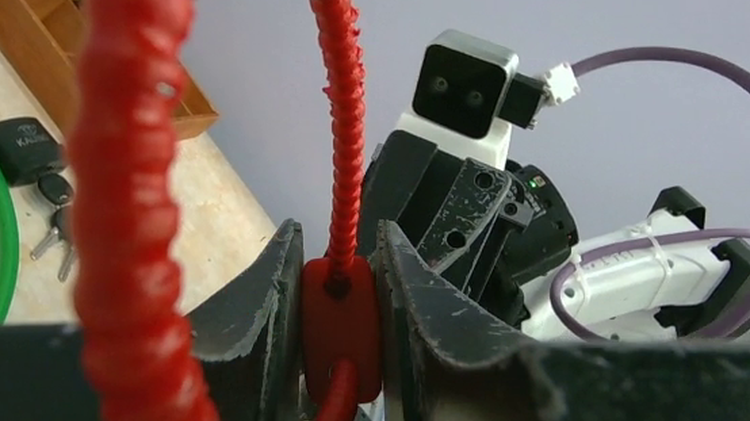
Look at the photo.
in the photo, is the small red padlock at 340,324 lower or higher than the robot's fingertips lower
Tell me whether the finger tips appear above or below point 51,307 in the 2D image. above
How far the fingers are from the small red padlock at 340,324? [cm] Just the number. 3.8
